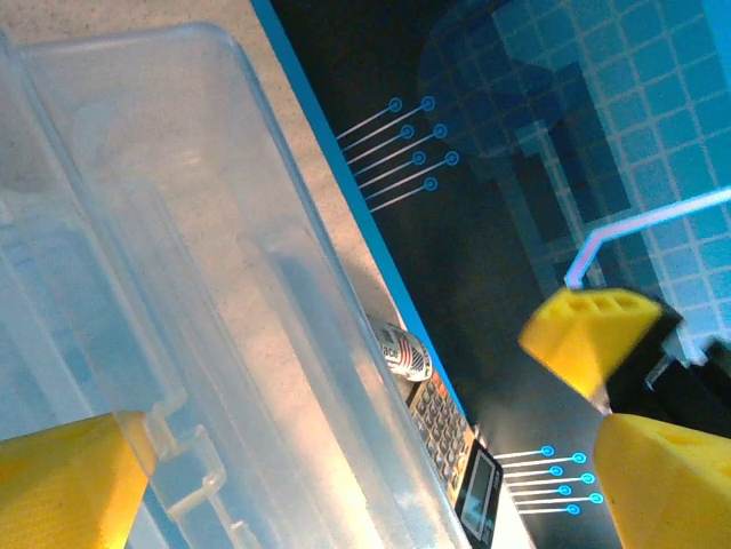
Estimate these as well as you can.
Q: What's nearer the camera in this picture, point x=58, y=476 or point x=514, y=390?
A: Point x=58, y=476 is closer to the camera.
Q: How do point x=591, y=435 and point x=34, y=452 compare, which is closer to the camera?
A: I'd say point x=34, y=452.
Q: i need the depth for point x=91, y=495
Use cm.
A: About 7.5 cm from the camera.
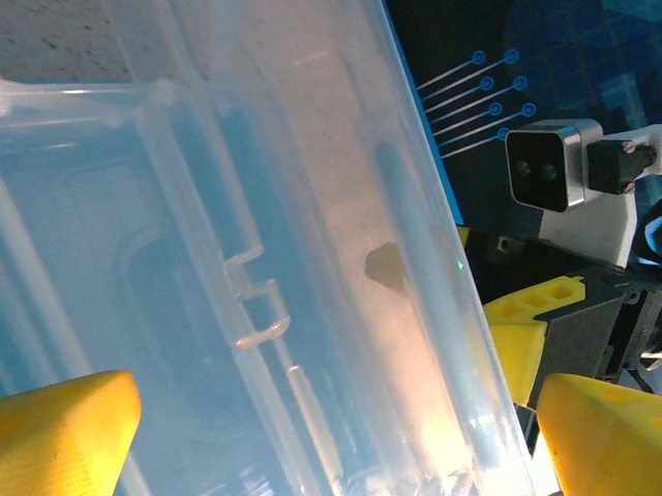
Q: What's nearer the camera in this picture, point x=147, y=383 or point x=588, y=24?
A: Point x=147, y=383 is closer to the camera.
Q: How do point x=178, y=467 and point x=405, y=52 compare, which is closer to the camera?
A: I'd say point x=178, y=467.
Q: i need the depth for point x=534, y=175
Use cm.
A: About 21.0 cm from the camera.
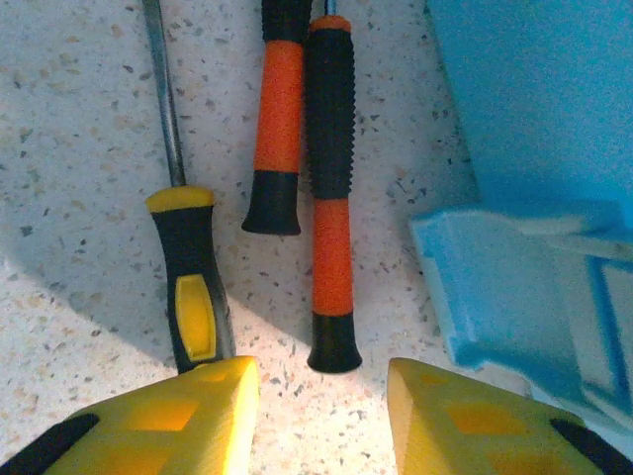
Q: What's nearer the camera in this picture, point x=606, y=175 or point x=391, y=326?
A: Point x=606, y=175 is closer to the camera.
Q: How do point x=558, y=302 and point x=90, y=303 compare, which is closer to the camera?
A: I'd say point x=558, y=302.
Q: i need the depth for point x=136, y=219
Use cm.
A: About 10.6 cm from the camera.
